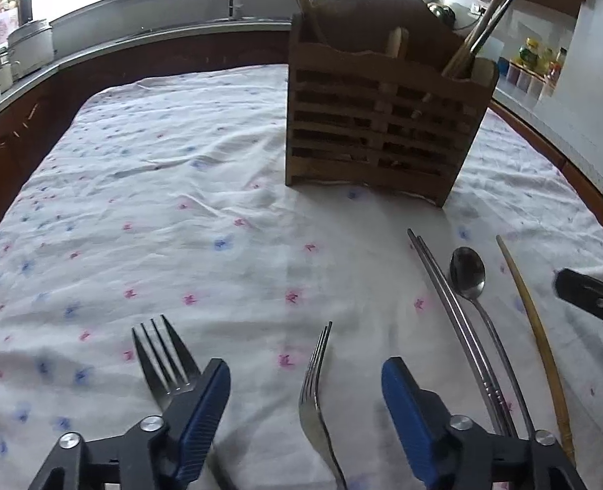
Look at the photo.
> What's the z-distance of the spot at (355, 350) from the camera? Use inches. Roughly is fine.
6in
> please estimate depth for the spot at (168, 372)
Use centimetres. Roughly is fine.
13cm
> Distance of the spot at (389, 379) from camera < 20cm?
Yes
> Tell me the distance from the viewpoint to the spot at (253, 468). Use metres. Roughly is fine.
0.10m
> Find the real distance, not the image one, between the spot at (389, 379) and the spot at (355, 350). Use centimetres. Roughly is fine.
5cm
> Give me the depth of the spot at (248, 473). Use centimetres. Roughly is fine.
10cm
